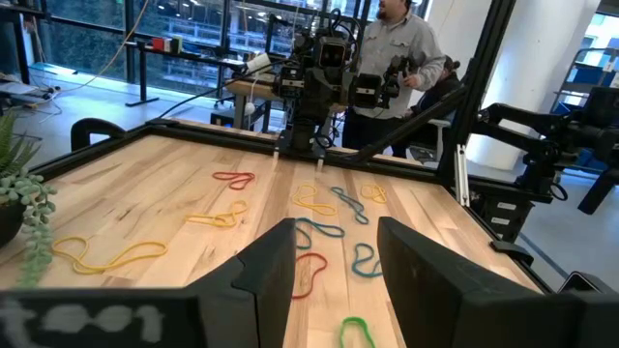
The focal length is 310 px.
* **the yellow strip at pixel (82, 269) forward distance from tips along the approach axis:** 169 mm
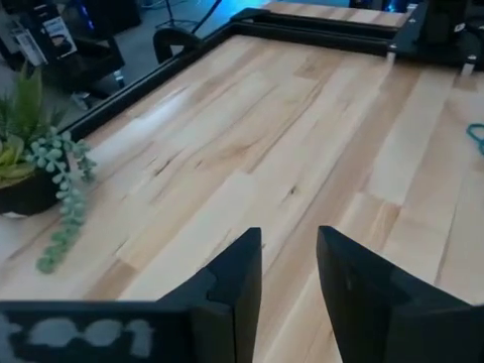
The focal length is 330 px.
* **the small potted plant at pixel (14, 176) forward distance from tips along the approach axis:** 190 mm
